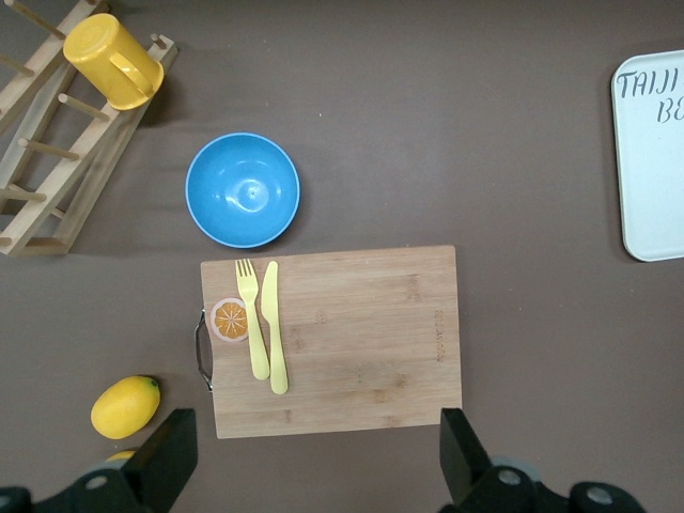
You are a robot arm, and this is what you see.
Q1. Would the gripper still be short of the orange seen at column 229, row 314 after advancing 20in in the direction it points? Answer yes or no.
A1. no

Q2. is it lined up with the orange seen at column 229, row 314 within 2in or not
Answer yes or no.
A2. no

